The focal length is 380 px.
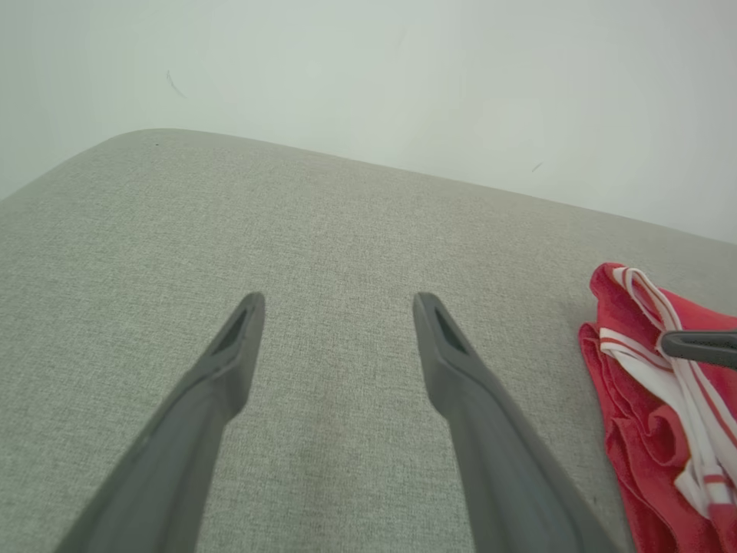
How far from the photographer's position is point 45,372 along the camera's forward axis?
0.571ft

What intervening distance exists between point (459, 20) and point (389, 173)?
9.26 inches

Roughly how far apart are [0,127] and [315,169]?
1.869 feet

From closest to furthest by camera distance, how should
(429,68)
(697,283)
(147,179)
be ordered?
1. (147,179)
2. (697,283)
3. (429,68)

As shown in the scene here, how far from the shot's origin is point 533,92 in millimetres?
534

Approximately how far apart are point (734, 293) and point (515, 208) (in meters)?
0.213

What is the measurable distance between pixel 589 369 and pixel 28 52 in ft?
2.502

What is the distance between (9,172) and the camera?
573 mm

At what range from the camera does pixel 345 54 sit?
0.492 metres

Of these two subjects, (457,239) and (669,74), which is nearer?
(457,239)

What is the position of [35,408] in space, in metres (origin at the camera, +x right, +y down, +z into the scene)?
(-0.159, 0.064, 0.162)

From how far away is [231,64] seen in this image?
1.621ft

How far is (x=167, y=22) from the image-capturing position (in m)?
0.459

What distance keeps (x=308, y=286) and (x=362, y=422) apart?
0.310 ft

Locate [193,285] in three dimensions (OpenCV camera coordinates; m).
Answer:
(-0.113, 0.006, 0.230)

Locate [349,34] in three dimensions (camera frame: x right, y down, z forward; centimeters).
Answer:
(-2.5, -31.9, 47.9)

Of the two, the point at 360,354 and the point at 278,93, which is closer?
the point at 360,354

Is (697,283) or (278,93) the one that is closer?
(697,283)

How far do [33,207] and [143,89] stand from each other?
1.074 ft

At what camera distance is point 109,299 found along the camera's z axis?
0.692 feet

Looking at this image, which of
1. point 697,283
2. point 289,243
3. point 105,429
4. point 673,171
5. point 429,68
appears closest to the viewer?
point 105,429

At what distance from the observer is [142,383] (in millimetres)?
180

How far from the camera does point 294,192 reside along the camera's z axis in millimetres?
338
